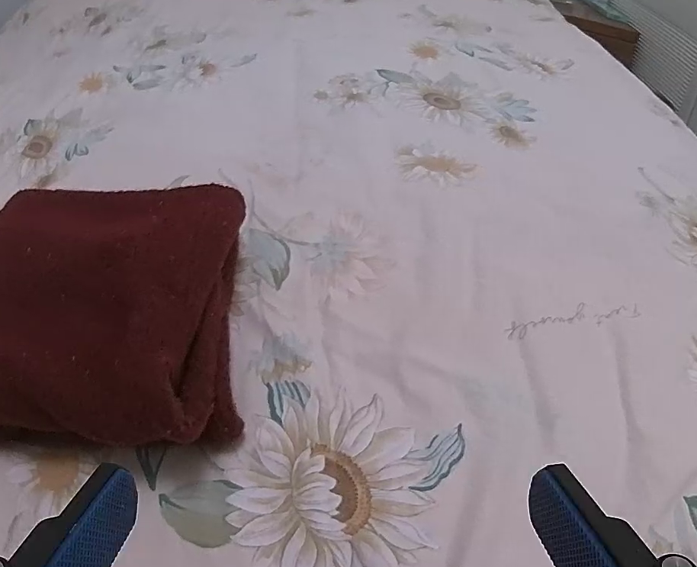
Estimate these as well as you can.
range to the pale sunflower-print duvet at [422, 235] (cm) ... 41.6
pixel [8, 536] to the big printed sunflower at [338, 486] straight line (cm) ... 24.6
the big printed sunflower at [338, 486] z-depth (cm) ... 27.5
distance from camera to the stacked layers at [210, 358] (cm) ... 27.3
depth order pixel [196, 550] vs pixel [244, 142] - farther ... pixel [244, 142]
